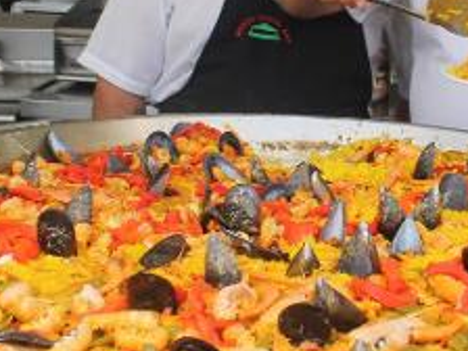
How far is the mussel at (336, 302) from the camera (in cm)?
137.3
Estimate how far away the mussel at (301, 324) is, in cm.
133.1
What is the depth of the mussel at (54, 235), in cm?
164.7
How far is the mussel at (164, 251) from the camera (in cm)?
159.3
